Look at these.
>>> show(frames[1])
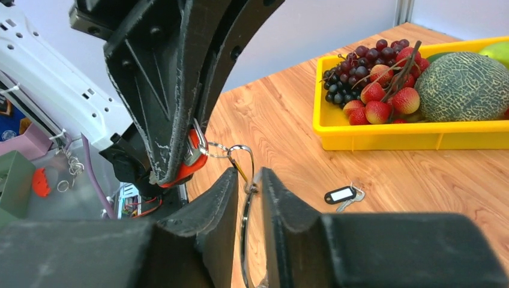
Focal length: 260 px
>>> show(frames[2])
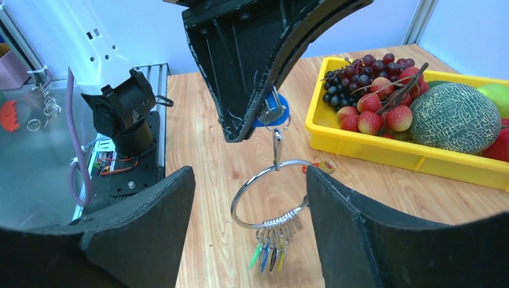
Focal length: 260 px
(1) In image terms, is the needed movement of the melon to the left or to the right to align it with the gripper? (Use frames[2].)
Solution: left
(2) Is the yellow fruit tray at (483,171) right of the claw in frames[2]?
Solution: Yes
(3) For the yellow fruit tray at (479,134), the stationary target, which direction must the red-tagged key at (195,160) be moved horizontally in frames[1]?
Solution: right
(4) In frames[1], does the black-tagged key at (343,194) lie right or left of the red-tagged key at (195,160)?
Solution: right
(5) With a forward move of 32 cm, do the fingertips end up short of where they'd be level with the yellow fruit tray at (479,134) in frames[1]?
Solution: No
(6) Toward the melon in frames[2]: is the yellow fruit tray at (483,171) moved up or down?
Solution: up
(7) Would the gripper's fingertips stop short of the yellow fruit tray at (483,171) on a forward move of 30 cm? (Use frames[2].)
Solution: No
